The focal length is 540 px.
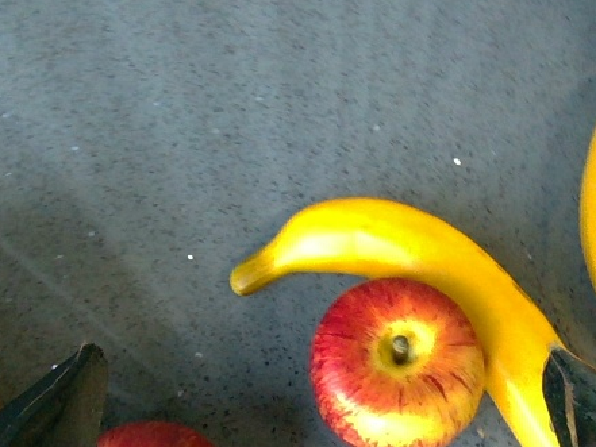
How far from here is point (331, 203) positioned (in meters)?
0.26

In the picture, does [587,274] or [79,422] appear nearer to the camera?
[79,422]

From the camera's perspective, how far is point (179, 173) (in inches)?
12.20

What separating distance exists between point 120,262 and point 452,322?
17.2cm

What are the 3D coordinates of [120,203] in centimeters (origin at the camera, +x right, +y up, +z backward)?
(-10.0, 1.1, -30.1)

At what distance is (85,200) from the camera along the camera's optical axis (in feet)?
0.99

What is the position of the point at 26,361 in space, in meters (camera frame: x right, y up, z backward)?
(-0.136, -0.069, -0.259)

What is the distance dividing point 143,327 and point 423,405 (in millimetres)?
145

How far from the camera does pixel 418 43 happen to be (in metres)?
0.35

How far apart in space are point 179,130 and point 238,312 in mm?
122

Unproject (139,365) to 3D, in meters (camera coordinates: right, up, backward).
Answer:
(-0.078, -0.070, -0.258)

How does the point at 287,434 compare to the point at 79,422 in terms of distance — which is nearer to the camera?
the point at 79,422

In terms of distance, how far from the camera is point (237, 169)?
1.020 feet

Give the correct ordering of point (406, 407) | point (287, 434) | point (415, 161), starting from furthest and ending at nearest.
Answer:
point (415, 161) → point (287, 434) → point (406, 407)

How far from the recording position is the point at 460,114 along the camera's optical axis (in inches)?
12.86

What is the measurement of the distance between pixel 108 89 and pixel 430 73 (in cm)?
20.2

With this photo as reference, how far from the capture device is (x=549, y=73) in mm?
339

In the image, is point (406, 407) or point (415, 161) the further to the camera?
point (415, 161)

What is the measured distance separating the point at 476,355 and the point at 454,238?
2.37 inches

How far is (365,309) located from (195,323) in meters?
0.10

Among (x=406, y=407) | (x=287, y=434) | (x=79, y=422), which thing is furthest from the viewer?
(x=287, y=434)

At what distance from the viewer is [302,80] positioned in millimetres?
341

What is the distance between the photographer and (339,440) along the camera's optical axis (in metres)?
0.24
